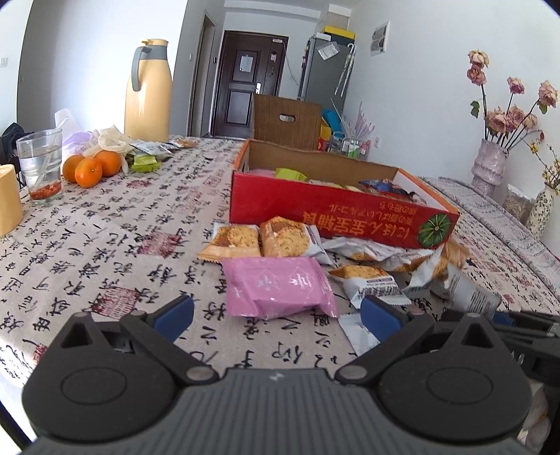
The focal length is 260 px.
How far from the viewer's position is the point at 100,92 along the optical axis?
2.210m

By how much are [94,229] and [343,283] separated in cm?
29.1

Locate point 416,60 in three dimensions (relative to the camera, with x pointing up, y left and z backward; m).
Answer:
(1.216, -0.973, -1.345)

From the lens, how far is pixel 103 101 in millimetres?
2269

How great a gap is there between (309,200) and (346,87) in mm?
3198

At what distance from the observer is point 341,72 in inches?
107.42

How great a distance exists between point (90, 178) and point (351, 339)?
436mm

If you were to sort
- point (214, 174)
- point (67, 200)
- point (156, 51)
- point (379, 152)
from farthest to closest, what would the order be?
point (379, 152) > point (156, 51) > point (214, 174) > point (67, 200)

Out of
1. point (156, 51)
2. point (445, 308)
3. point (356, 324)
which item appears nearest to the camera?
point (356, 324)

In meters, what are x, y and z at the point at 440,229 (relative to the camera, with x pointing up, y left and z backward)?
(0.006, -0.240, -0.332)

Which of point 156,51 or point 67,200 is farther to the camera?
point 156,51

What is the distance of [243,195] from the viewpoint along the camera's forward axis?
0.300 metres

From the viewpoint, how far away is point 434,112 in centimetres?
122.4

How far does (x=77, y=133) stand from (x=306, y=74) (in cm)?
304.2

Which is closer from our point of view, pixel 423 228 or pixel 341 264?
pixel 341 264

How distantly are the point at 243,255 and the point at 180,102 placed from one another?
3199 mm

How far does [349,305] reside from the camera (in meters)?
0.230

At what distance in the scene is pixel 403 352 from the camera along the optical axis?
0.219 feet

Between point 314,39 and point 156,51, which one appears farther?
point 314,39

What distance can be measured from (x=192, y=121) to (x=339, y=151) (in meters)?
2.428

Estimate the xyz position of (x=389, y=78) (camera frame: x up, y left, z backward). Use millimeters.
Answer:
(1309, -940, -1783)

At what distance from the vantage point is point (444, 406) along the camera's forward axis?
40 mm

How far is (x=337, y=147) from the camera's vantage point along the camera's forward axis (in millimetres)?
2279
